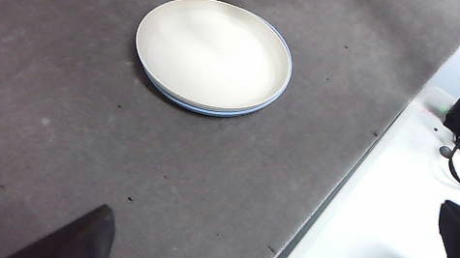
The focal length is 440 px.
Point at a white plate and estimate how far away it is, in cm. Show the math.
Location: (207, 51)
Opposite edges: (137, 30), (288, 80)
Apparent size = √((288 - 137)² + (80 - 30)²) = 159 px
Physical size ≈ 20.5 cm
Depth = focal length × physical size / apparent size = 440 × 20.5 / 159 = 56.7 cm
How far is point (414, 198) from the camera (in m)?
0.543
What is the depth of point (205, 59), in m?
0.589
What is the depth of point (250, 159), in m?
0.526
